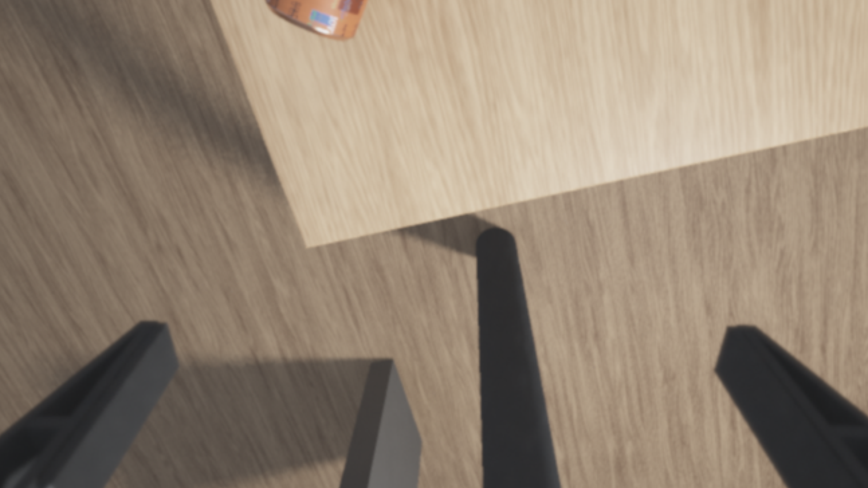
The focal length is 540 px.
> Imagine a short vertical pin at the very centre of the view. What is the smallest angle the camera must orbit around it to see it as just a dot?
27°
